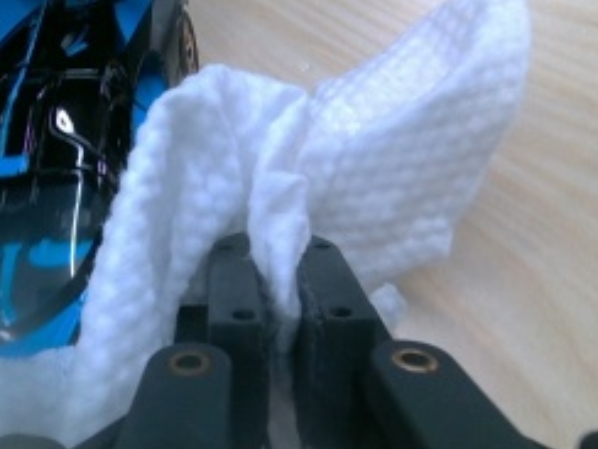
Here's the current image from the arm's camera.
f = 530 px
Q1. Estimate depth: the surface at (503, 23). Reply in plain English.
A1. The surface at (503, 23) sits about 0.097 m away.

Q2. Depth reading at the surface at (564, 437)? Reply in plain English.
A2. Roughly 0.102 m from the viewpoint.

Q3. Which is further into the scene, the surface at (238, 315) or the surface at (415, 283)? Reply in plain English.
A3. The farther one is the surface at (415, 283).

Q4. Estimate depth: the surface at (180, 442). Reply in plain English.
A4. The camera is 0.047 m from the surface at (180, 442).

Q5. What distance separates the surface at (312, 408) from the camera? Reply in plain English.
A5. Roughly 0.069 m.

